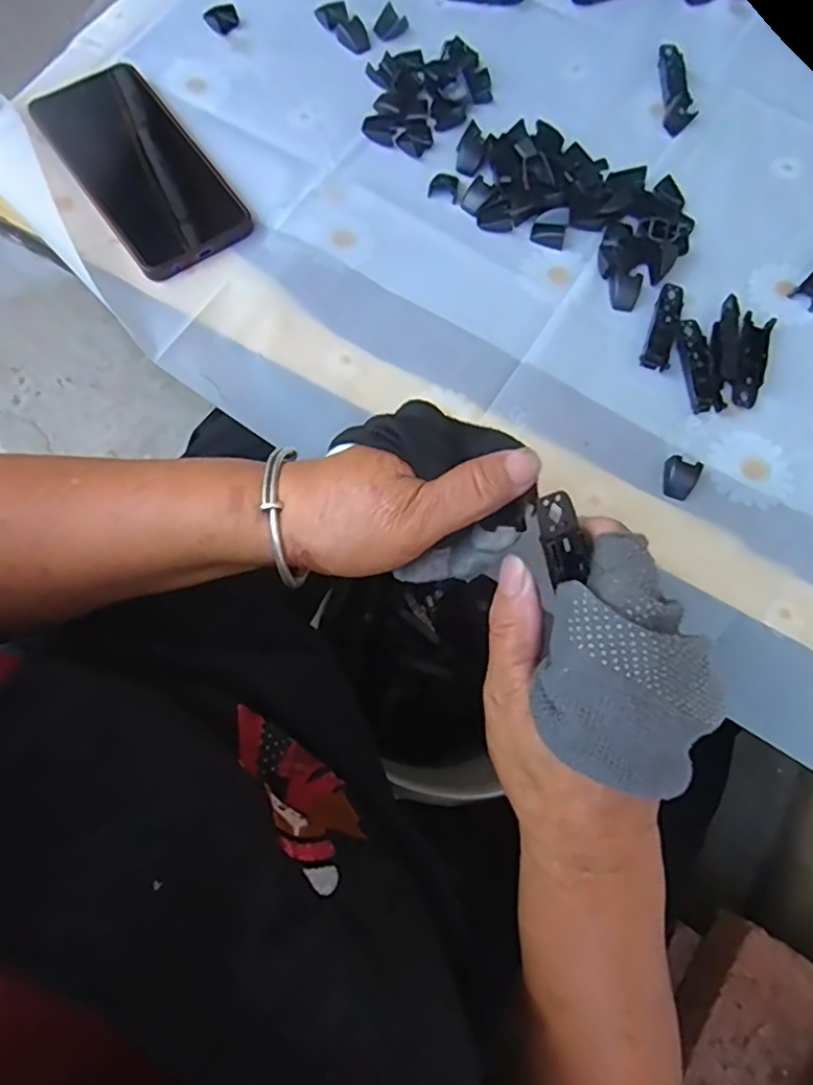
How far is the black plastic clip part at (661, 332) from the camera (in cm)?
40.0
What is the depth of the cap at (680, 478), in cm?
36.6
